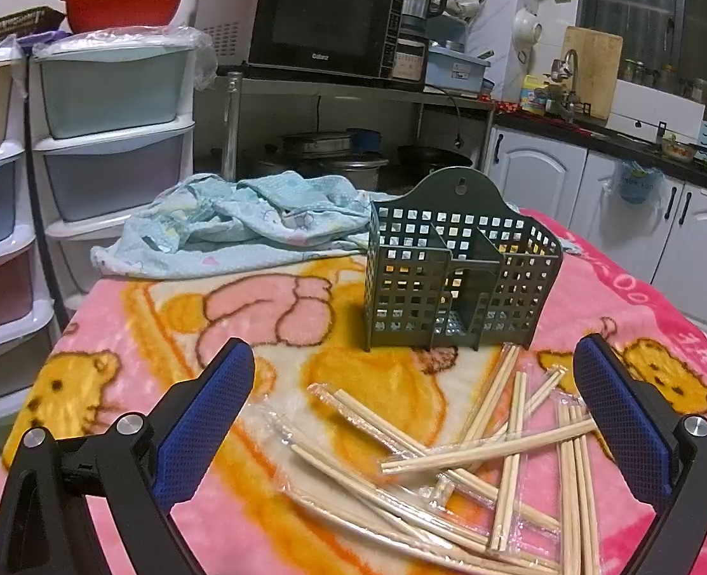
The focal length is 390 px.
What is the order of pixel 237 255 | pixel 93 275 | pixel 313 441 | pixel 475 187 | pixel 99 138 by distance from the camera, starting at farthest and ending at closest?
pixel 93 275 → pixel 99 138 → pixel 237 255 → pixel 475 187 → pixel 313 441

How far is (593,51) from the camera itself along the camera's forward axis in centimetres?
140.8

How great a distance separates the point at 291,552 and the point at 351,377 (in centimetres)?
16.4

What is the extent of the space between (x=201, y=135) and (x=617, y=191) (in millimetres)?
1431

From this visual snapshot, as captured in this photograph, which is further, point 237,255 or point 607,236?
point 607,236

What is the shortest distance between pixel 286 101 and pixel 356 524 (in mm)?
1227

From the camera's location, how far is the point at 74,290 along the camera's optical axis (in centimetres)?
66.7

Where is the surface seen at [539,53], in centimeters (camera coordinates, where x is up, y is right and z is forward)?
(122.3, 95.9, 162.6)

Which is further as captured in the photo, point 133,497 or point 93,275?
point 93,275

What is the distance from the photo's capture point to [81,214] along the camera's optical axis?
0.614 m

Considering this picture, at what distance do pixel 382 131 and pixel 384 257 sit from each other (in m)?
1.375

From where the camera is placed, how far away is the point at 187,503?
20.6cm

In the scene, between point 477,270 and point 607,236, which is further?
point 607,236

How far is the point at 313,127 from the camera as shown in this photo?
128.4 cm

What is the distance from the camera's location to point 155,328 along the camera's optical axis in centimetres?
34.8

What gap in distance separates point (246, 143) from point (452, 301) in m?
0.969

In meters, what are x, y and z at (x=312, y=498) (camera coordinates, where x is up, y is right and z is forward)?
(-0.132, -0.029, 0.219)

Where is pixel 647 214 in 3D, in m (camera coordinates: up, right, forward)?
(0.242, 1.076, 1.130)

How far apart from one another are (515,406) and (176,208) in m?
0.517

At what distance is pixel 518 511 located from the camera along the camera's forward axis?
0.204 metres

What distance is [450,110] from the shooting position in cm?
153.4

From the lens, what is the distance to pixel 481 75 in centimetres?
134.6

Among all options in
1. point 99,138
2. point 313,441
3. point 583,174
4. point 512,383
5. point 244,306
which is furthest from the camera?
point 583,174
